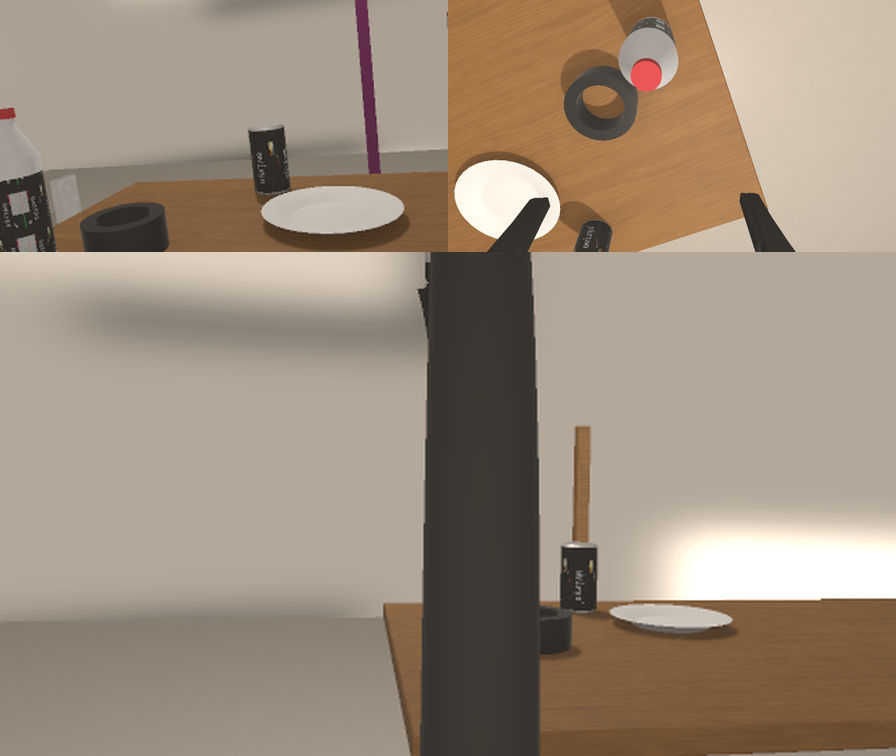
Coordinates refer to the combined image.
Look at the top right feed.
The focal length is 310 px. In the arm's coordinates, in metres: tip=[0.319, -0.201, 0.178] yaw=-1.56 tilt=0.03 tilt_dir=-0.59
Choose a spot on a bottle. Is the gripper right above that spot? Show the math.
Bottle: pixel (647, 49)
Spot straight below the gripper: (654, 66)
Gap right in the image ≈ -0.008 m
Gap up in the image ≈ 0.009 m
Image right, in the arm's axes = (cos(yaw), sin(yaw)) = (cos(-1.56), sin(-1.56)) = (0.011, -1.000)
Image up, in the arm's axes = (-sin(yaw), cos(yaw)) = (1.000, 0.011)
Move = gap right × image right + gap up × image up = -0.008 × (0.011, -1.000) + 0.009 × (1.000, 0.011) = (0.009, 0.008) m
New position = tip + move = (0.319, -0.201) + (0.009, 0.008) = (0.328, -0.193) m
Distance to move = √(0.009² + 0.008²) = 0.012 m
Lined up (within 0.02 m)? 0.012 < 0.02, so yes
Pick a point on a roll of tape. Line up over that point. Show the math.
Roll of tape: pixel (591, 121)
Spot straight below the gripper: (654, 66)
Gap right in the image ≈ -0.114 m
Gap up in the image ≈ -0.136 m
Image right, in the arm's axes = (cos(yaw), sin(yaw)) = (cos(-1.56), sin(-1.56)) = (0.011, -1.000)
Image up, in the arm's axes = (-sin(yaw), cos(yaw)) = (1.000, 0.011)
Move = gap right × image right + gap up × image up = -0.114 × (0.011, -1.000) + (-0.136) × (1.000, 0.011) = (-0.137, 0.113) m
New position = tip + move = (0.319, -0.201) + (-0.137, 0.113) = (0.182, -0.088) m
Distance to move = √((-0.137)² + 0.113²) = 0.178 m
Already lined up (within 0.02 m)? 0.178 ≥ 0.02, so no
